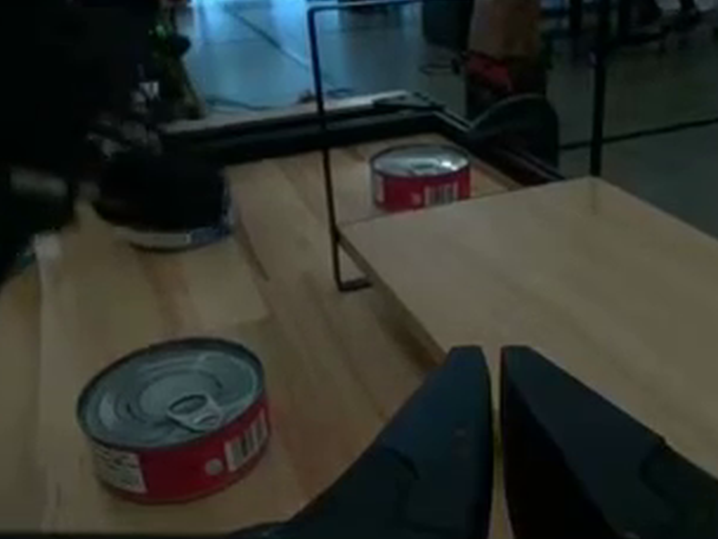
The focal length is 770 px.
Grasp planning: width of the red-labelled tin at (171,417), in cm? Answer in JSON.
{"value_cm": 7.7}
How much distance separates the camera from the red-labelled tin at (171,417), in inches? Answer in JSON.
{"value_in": 13.4}
